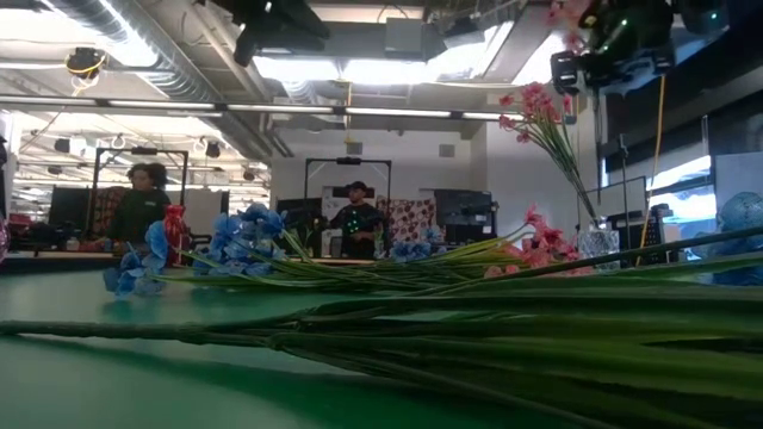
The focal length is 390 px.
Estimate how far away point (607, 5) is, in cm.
60.3
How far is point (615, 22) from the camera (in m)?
0.585
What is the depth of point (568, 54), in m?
0.617
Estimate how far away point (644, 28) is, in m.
0.492
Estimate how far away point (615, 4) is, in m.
0.601
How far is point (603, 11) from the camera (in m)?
0.599
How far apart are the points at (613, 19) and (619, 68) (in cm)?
7.6
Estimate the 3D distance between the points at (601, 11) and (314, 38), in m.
0.449
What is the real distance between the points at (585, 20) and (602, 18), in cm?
2.3
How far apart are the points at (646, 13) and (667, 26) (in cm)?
3.0
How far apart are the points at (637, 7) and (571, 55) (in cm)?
11.7
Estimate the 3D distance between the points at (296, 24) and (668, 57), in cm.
55.5
